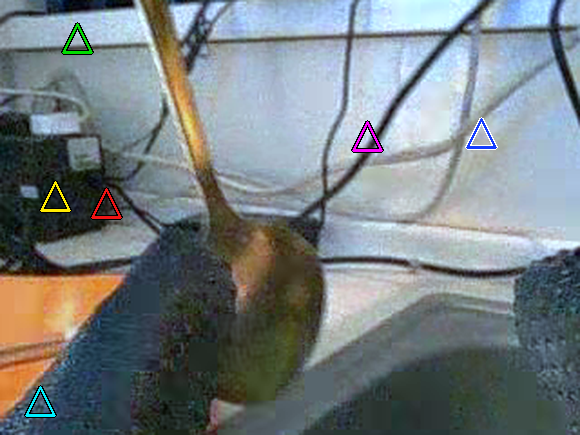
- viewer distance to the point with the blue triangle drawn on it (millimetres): 585
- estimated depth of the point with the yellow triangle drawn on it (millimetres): 775
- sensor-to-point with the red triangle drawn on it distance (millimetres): 825
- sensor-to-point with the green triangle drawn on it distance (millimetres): 858
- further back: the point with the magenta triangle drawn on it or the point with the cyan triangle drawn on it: point with the magenta triangle drawn on it
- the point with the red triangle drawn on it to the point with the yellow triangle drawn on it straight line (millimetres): 64
